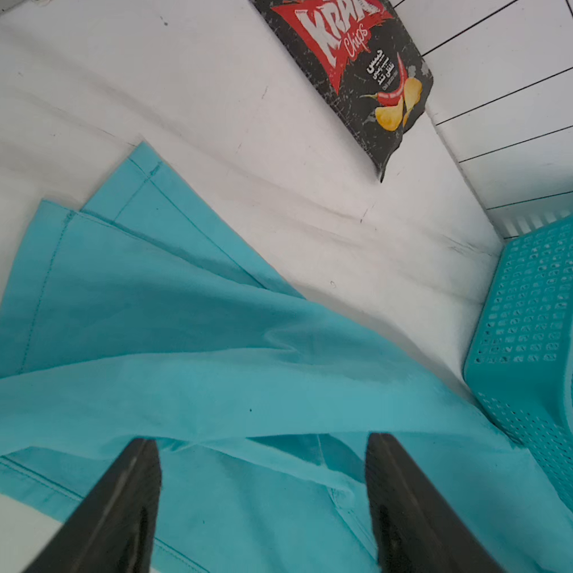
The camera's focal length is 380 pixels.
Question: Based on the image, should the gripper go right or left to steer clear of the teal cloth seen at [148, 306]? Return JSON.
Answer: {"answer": "right"}

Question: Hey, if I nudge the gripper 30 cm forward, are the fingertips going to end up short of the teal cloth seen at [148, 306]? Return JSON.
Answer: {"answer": false}

